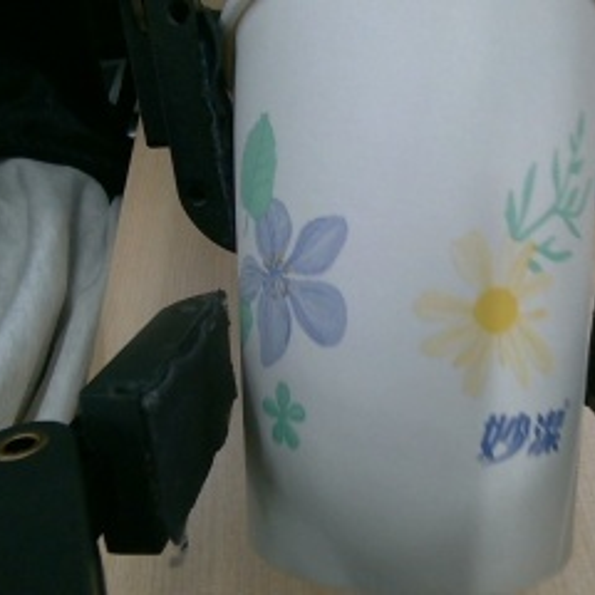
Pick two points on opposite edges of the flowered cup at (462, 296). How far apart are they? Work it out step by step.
Actual size ≈ 4.7 cm
Opposite edges: (241, 296), (591, 296)
Apparent size = 591 - 241 = 350 px
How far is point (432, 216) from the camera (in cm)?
6.2
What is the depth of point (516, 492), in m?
0.069
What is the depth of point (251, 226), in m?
0.070
